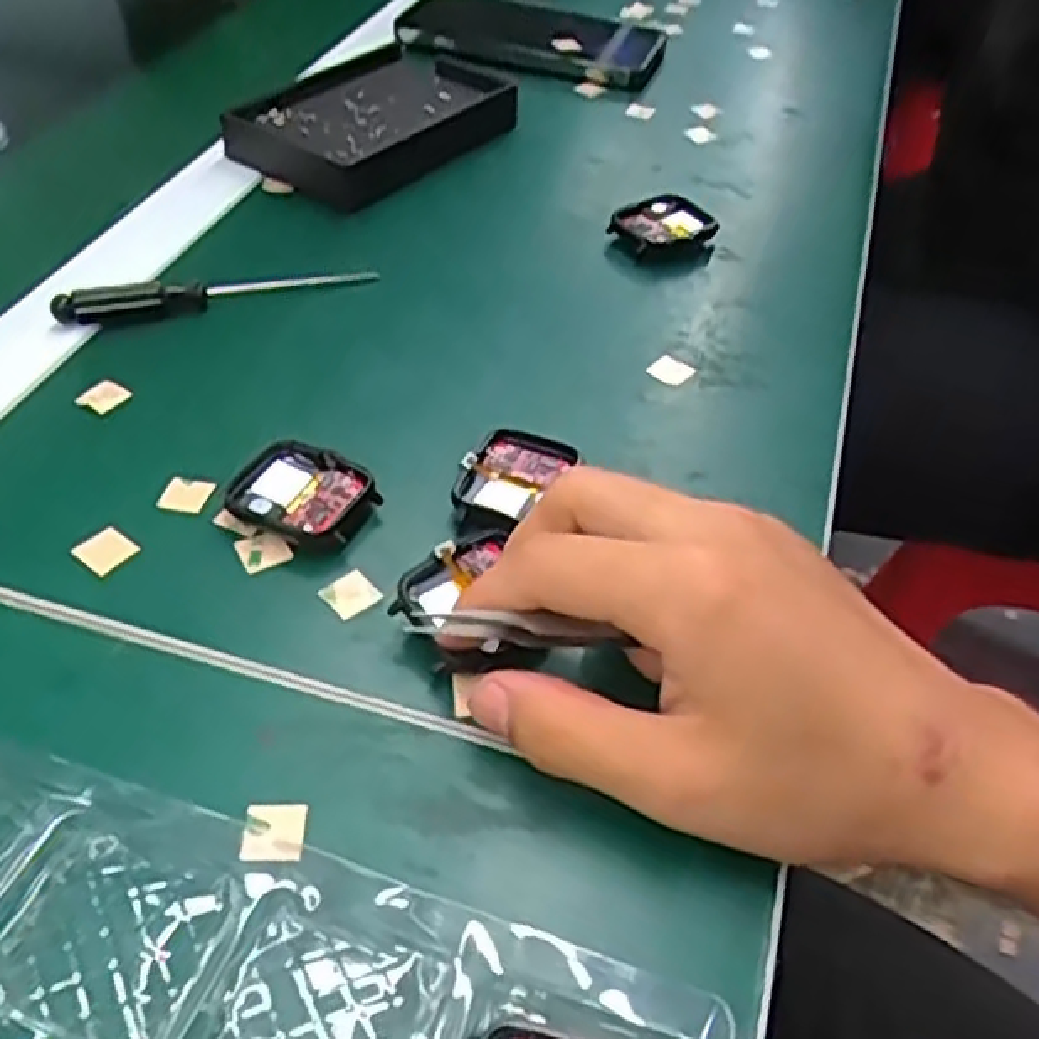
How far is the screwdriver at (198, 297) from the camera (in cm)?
42.2
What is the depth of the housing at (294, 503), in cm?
33.8
